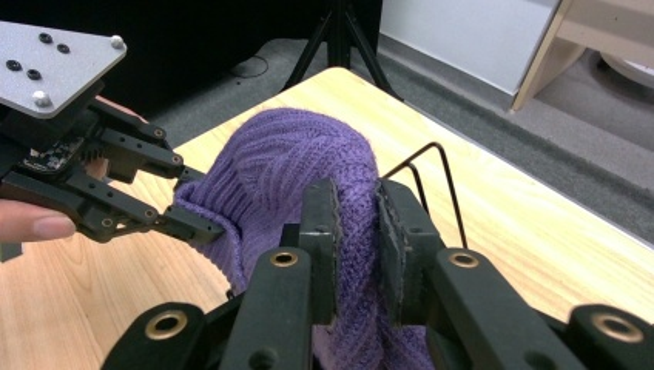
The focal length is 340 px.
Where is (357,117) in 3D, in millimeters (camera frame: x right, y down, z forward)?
(46, -100, 502)

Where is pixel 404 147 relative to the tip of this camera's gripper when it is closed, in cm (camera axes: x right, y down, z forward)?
(9.9, -5.8, 34.7)

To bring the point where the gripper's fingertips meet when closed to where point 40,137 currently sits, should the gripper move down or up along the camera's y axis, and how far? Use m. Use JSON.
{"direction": "up", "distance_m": 0.030}

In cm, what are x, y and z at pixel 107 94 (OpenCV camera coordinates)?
(-80.7, -33.1, 122.5)

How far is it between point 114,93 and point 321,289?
145.3 centimetres

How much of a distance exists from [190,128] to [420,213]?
1478mm

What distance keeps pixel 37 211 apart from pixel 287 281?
0.180m

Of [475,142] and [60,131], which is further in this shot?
[475,142]

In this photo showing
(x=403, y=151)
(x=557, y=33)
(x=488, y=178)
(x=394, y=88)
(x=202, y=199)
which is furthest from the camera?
(x=394, y=88)

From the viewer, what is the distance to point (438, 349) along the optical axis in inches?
2.56

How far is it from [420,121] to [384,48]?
135.9cm

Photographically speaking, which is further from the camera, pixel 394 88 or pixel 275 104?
pixel 394 88

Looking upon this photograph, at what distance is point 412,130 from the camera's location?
481mm

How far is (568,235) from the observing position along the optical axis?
1.200 ft

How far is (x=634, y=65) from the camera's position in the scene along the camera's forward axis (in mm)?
1333

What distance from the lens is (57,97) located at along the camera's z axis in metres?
0.148

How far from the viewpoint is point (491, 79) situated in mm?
1374

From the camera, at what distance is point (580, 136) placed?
126.3cm

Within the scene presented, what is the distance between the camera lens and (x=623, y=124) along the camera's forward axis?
4.247 ft

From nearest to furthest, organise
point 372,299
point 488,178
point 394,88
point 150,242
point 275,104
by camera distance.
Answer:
point 372,299 → point 150,242 → point 488,178 → point 275,104 → point 394,88

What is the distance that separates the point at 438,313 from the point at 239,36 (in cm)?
160.6

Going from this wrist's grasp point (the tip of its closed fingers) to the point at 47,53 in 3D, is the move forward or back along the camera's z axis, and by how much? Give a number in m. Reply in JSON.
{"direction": "forward", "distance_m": 0.042}

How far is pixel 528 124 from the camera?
4.336ft

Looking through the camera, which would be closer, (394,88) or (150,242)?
(150,242)

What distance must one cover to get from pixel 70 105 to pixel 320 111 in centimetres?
37.6

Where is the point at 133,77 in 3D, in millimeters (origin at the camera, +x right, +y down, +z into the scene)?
(-729, -404, 1257)

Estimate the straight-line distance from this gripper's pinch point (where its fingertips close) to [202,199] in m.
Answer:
0.140
